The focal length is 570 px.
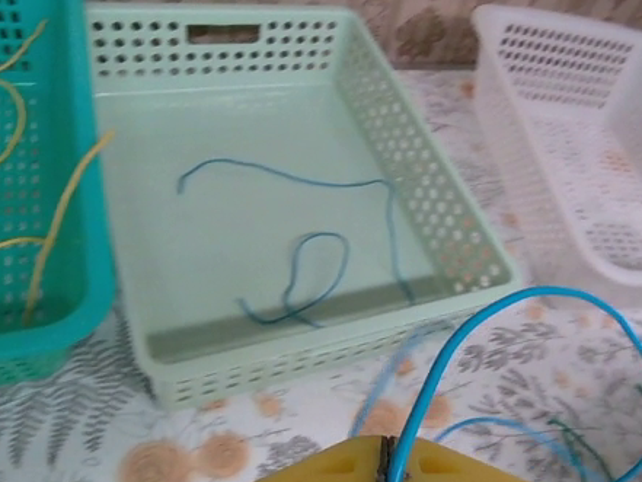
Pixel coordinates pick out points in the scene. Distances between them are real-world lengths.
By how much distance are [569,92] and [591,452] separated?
42.8cm

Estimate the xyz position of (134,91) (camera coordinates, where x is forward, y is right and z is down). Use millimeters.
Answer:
(535, -168, -136)

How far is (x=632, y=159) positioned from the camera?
63.1cm

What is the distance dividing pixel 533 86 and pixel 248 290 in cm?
42.3

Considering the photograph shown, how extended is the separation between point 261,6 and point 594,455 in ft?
1.540

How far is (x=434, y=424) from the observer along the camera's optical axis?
39.5cm

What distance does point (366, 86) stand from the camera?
54.0cm

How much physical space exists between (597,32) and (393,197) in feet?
1.040

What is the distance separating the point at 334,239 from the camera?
1.569 ft

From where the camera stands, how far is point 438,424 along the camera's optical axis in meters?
0.395

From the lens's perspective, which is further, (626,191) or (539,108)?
(539,108)

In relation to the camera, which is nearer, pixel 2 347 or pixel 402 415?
pixel 2 347

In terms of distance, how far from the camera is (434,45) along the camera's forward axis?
27.28 inches

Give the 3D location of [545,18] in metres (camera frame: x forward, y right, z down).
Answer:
(0.588, 0.239, -0.237)

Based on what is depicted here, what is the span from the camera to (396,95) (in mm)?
495

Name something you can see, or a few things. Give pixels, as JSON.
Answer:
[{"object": "bright blue cable", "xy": [539, 293]}]

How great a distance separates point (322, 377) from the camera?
1.320ft

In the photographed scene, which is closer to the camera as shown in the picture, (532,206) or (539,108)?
(532,206)
